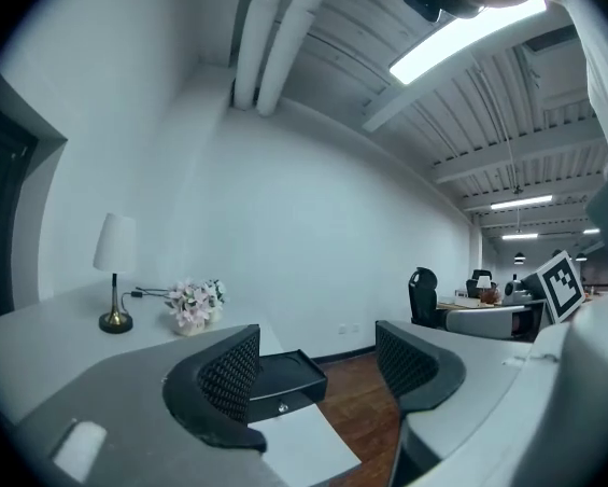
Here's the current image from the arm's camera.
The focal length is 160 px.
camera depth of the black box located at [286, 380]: 11.9 inches
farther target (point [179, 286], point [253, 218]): Point [253, 218]
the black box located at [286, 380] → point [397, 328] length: 13.4 inches
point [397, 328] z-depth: 3.7 inches
